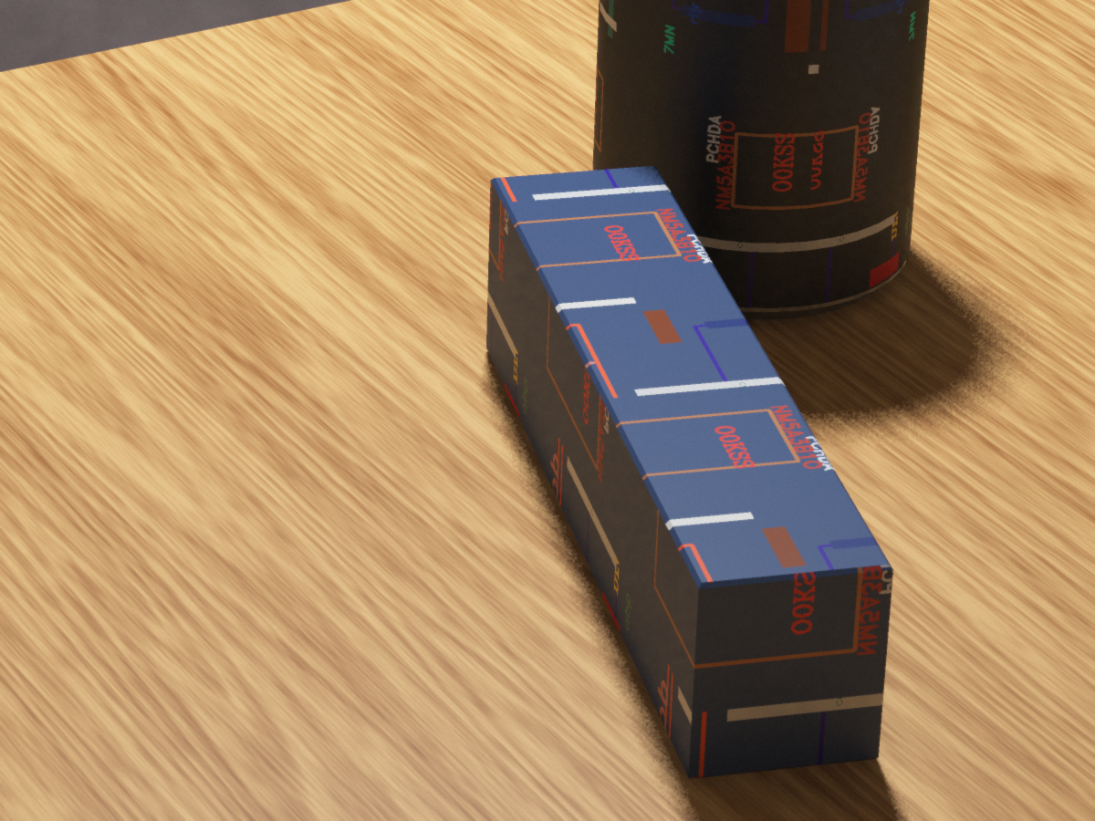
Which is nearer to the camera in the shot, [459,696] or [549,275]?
[459,696]

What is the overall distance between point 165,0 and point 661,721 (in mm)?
1672

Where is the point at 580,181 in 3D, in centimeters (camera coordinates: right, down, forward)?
(0.7, -5.0, 91.8)

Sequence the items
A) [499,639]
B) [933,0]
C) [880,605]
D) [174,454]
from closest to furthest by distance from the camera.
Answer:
[880,605] < [499,639] < [174,454] < [933,0]

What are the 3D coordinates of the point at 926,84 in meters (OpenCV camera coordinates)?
(0.096, -0.082, 1.072)

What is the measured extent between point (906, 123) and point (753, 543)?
0.630 ft

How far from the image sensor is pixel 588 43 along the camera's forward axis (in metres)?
1.088

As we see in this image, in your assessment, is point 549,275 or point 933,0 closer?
point 549,275

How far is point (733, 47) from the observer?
36.24 inches

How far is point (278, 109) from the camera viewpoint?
3.436 ft

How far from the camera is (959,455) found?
35.58 inches

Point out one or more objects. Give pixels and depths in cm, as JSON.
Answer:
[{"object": "box", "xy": [687, 476], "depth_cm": 80.5}]

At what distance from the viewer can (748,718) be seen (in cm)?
78.7

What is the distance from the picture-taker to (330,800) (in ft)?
2.567

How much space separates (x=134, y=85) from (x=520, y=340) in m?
0.194

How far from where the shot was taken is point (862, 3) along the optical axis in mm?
920

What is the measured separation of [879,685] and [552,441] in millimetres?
117

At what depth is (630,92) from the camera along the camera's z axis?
941 mm
